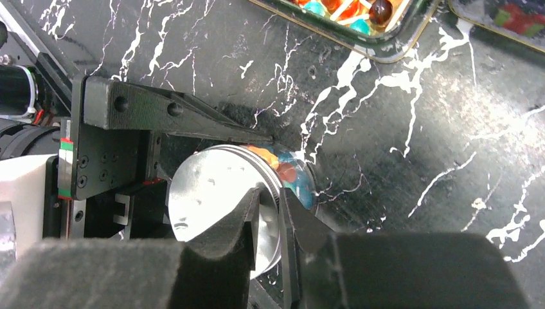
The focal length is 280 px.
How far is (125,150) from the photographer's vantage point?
16.3 cm

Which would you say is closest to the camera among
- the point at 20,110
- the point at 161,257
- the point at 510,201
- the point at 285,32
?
the point at 161,257

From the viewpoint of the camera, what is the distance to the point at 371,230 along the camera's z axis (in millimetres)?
191

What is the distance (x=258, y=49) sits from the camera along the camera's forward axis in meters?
0.22

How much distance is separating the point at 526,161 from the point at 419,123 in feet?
0.19

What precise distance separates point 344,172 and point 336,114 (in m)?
0.04

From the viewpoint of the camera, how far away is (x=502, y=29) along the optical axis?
14.3 cm

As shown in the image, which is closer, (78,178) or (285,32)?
(78,178)

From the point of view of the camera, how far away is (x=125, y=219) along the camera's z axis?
0.603 feet

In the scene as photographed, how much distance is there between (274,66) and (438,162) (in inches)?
5.14

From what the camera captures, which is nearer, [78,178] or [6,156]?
[78,178]

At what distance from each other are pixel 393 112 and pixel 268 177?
0.09m

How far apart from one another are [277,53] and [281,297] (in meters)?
0.20

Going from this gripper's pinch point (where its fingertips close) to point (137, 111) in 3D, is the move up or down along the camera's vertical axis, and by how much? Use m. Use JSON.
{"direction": "up", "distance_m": 0.042}

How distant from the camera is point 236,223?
0.10m

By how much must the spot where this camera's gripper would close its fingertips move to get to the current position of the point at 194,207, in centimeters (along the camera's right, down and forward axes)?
(-4.7, 1.2, 2.3)

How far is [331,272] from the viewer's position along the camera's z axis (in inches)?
1.52

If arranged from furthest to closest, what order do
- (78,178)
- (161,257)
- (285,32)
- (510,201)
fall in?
(285,32) → (510,201) → (78,178) → (161,257)

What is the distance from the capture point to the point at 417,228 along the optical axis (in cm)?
17.7

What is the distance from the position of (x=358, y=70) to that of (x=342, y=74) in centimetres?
1.1

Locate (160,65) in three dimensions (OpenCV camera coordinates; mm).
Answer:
(-108, -88, 265)

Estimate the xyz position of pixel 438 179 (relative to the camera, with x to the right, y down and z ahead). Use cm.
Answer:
(10.2, 1.4, 17.0)

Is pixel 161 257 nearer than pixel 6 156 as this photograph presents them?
Yes

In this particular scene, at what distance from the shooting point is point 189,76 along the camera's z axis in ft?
0.82

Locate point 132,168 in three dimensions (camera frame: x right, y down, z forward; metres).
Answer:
(-0.088, 0.007, 0.174)

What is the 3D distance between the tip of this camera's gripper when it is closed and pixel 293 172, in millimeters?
43

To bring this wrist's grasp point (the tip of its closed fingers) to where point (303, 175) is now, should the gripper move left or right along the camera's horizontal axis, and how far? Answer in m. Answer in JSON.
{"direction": "right", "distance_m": 0.023}
